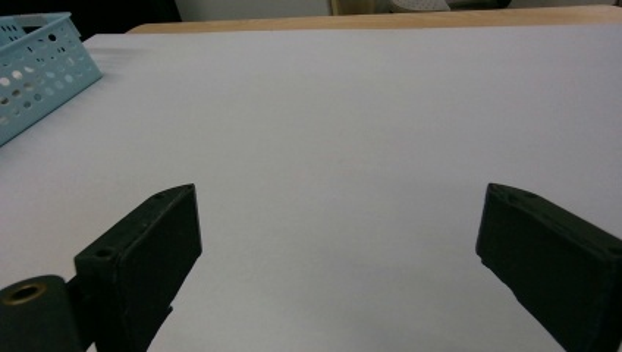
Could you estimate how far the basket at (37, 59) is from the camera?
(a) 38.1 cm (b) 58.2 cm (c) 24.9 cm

a

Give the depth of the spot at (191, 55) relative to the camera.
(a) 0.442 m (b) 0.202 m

a

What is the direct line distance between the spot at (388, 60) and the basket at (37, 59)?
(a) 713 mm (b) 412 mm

b

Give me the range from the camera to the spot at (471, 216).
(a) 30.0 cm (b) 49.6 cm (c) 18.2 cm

c

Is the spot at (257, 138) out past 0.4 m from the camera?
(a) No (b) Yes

a

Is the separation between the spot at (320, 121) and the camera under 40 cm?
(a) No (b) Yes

b

